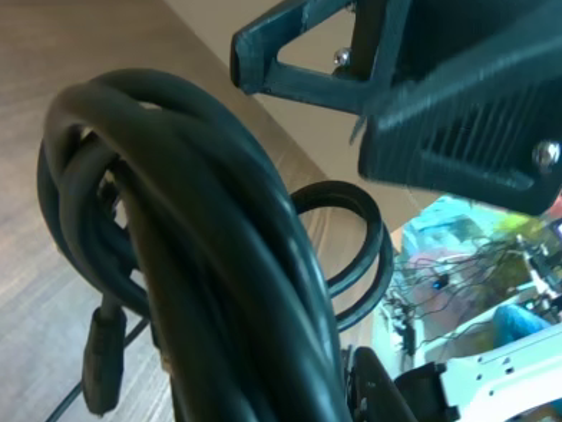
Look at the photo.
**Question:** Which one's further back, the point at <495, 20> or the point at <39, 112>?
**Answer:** the point at <39, 112>

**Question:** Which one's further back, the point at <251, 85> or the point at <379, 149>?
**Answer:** the point at <251, 85>

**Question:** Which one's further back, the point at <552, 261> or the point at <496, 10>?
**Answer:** the point at <552, 261>

